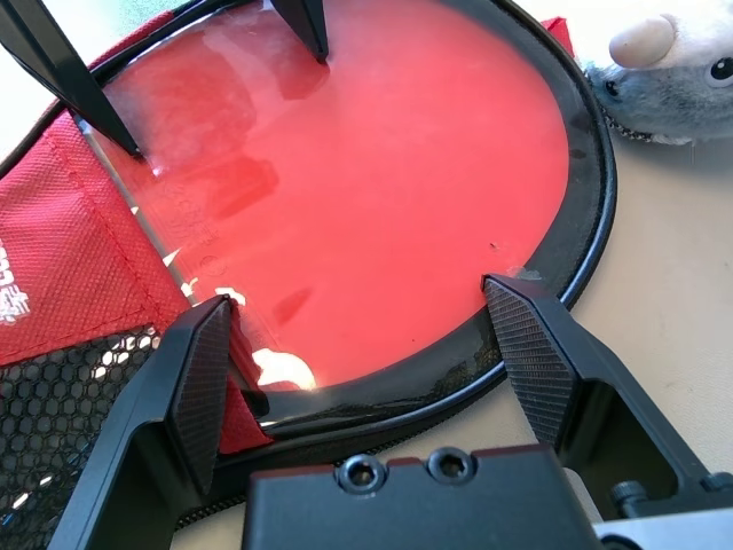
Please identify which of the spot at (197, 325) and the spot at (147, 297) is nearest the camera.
the spot at (197, 325)

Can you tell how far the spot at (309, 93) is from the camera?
approximately 15.7cm

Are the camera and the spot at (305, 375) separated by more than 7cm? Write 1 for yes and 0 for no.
1

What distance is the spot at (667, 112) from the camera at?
approximately 15.5cm

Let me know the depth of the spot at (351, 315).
approximately 13.1cm

